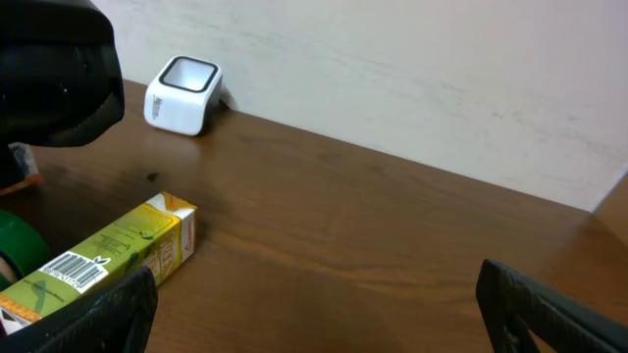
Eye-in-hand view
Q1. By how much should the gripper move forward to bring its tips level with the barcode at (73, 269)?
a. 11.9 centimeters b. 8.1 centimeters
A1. b. 8.1 centimeters

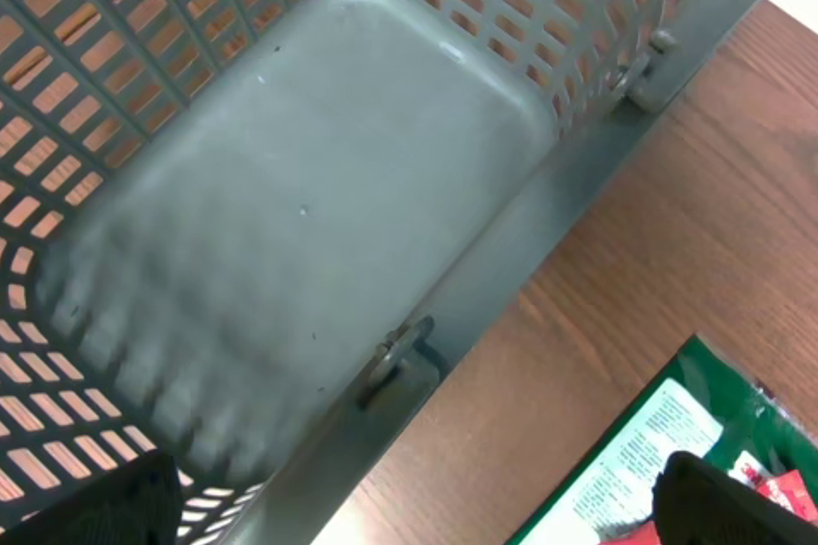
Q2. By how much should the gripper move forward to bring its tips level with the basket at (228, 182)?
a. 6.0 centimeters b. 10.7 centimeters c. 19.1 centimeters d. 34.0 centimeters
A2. d. 34.0 centimeters

